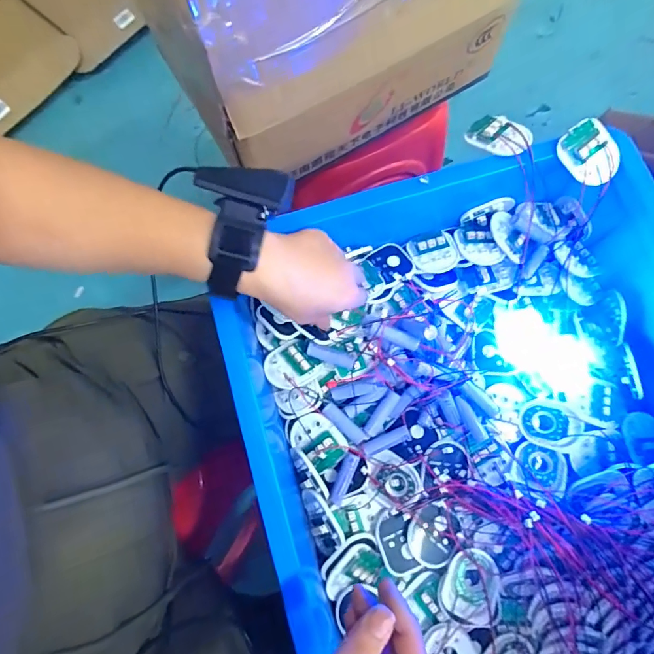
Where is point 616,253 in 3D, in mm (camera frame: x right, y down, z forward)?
(301, -77, 434)

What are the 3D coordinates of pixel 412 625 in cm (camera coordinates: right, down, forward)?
(4.9, 17.2, 24.0)

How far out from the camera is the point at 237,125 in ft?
1.207

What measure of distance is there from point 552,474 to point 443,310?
0.633 feet

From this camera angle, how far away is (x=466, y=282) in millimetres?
449

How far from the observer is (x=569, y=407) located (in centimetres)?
41.8

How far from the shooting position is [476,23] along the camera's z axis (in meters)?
0.403

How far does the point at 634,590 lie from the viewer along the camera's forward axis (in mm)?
369

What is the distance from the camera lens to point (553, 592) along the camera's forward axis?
1.217 ft

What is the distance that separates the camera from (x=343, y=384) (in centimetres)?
43.8

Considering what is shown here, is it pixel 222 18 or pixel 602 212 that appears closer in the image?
pixel 222 18

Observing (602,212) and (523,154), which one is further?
(602,212)

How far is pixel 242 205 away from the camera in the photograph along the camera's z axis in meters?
0.306

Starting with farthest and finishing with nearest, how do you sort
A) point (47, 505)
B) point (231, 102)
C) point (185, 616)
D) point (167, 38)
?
point (185, 616)
point (231, 102)
point (167, 38)
point (47, 505)

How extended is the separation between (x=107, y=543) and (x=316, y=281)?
0.246 meters

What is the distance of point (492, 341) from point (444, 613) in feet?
0.875

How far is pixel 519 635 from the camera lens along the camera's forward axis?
38.4cm

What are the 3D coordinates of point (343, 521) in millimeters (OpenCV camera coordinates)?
(16, 192, 412)

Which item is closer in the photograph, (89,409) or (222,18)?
(222,18)

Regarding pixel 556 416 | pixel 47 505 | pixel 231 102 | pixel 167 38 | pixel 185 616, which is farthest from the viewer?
pixel 556 416

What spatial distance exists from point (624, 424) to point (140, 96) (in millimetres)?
1402

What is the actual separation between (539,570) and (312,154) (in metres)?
0.464

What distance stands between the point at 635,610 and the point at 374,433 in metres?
0.269
